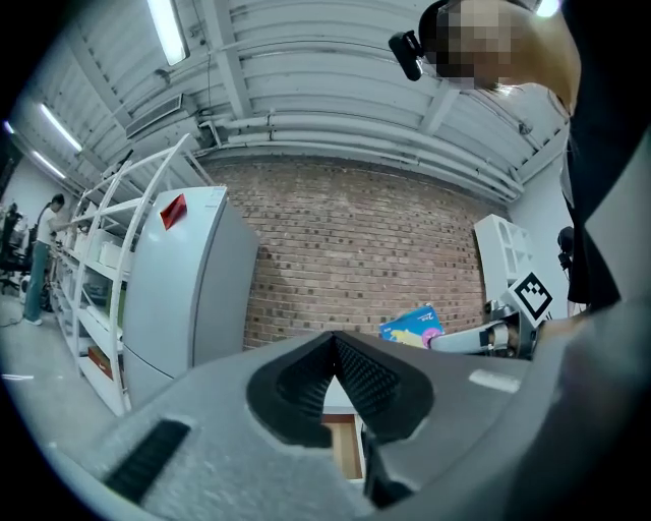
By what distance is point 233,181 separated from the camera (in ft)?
4.248

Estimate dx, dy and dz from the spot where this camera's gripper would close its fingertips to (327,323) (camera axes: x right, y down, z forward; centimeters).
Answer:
(-1.8, 40.0, 90.6)

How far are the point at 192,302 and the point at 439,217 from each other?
6.456 feet

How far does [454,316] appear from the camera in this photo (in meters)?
1.063

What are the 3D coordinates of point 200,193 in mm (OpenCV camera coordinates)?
(-590, -298, 554)

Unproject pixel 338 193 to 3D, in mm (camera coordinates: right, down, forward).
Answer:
(89, -584, 1317)

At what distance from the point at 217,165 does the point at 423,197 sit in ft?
7.583

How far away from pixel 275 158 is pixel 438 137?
1.900 m

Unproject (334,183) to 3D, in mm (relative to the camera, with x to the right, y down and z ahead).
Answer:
(54, -702, 1348)

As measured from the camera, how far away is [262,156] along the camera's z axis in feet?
4.659

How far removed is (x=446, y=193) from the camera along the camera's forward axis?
1456 mm

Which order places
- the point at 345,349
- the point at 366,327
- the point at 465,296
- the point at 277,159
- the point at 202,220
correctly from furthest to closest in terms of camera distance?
the point at 277,159 > the point at 465,296 > the point at 366,327 > the point at 202,220 > the point at 345,349

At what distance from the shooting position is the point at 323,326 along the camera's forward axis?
100.8 centimetres

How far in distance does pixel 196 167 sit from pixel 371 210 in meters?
1.513

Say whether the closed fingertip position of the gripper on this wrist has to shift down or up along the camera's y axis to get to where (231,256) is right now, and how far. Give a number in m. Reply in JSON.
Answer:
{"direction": "up", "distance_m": 0.060}

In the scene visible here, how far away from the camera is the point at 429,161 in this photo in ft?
4.379

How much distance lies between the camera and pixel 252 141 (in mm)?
1203

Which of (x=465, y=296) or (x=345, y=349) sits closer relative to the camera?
(x=345, y=349)

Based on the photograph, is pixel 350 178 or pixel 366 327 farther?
pixel 350 178

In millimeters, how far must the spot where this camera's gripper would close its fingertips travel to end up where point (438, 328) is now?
176

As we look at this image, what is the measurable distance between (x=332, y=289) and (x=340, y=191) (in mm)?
871

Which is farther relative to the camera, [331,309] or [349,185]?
[349,185]

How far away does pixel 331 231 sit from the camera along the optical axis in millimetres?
1207

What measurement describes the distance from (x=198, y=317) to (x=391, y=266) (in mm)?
1237

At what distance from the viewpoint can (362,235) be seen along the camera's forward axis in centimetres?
121.5

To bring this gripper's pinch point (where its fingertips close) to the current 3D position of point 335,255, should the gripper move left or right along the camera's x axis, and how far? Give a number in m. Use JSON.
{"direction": "right", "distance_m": 0.043}

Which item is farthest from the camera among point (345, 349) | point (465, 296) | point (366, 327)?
point (465, 296)
